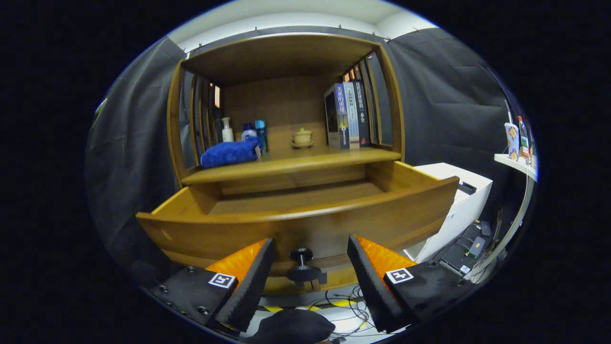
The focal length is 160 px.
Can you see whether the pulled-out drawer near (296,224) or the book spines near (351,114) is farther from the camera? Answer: the book spines
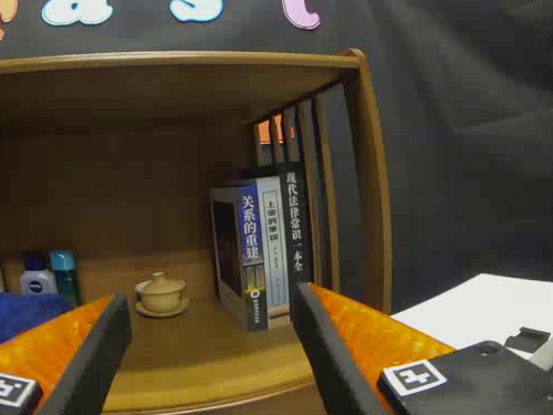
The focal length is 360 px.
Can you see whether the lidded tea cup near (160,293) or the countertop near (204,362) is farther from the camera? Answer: the lidded tea cup
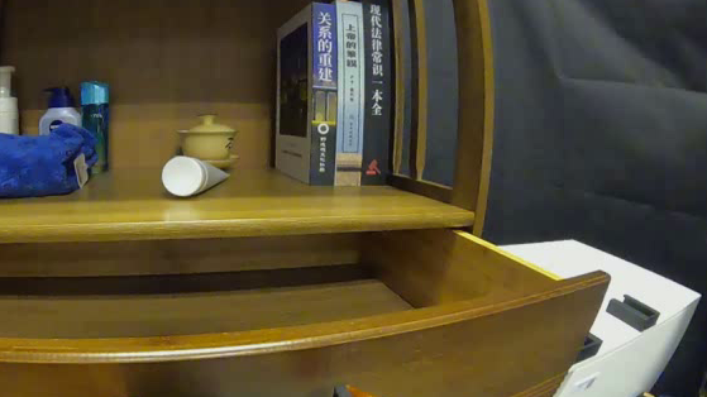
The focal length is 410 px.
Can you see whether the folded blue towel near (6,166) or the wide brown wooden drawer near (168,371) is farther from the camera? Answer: the folded blue towel
